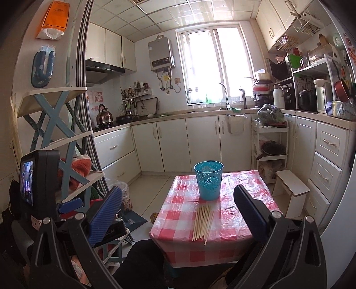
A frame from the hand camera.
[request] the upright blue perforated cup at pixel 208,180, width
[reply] Something like 11.1cm.
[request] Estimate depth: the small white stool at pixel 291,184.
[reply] The depth is 73.6cm.
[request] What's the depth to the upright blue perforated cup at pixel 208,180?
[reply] 55.9cm or so.
